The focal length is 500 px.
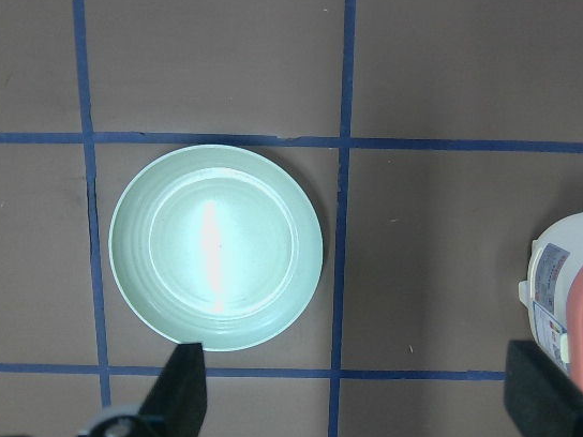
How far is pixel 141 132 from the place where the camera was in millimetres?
478

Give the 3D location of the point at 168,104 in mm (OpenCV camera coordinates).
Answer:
(-115, -107, 474)

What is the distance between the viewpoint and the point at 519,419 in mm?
136

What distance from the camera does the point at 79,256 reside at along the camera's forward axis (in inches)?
19.48

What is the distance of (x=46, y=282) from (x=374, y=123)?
14.02 inches

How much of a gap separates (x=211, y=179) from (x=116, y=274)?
12.9 centimetres

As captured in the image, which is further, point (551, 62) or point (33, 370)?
point (33, 370)

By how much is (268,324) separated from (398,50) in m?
0.289

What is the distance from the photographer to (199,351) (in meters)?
0.144

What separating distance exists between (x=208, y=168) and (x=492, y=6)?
11.93 inches

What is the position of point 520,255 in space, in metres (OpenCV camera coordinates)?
(0.225, 0.036, 0.478)

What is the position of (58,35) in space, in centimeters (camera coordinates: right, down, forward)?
(-21.4, -16.8, 47.1)

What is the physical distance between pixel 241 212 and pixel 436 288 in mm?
206

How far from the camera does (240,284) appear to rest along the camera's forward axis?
48.9cm

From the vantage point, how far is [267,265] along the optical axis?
48.6 centimetres

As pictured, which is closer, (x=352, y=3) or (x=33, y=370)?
(x=352, y=3)

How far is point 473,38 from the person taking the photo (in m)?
0.457

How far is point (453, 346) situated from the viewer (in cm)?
49.1

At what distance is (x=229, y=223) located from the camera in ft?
1.580

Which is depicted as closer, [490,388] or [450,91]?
[450,91]

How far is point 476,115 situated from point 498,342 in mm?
227
